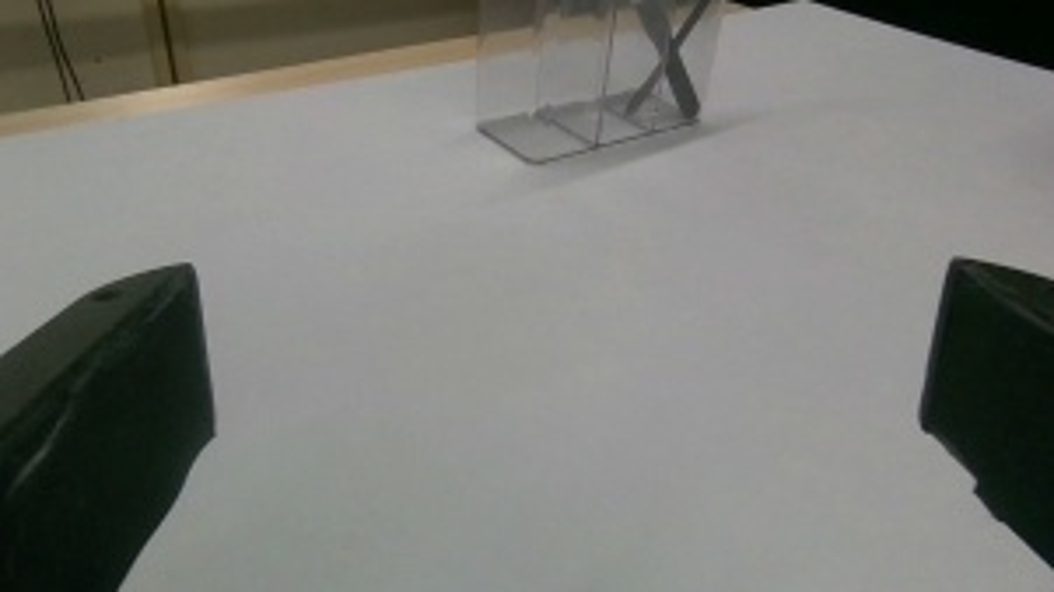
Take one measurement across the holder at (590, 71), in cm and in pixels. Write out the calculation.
Physical span: about 12.8 cm
Edges: (481, 45), (712, 45)
Span in the image = 712 - 481 = 231 px
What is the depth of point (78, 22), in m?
1.318
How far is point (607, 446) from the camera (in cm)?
23.0
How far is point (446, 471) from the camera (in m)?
0.219
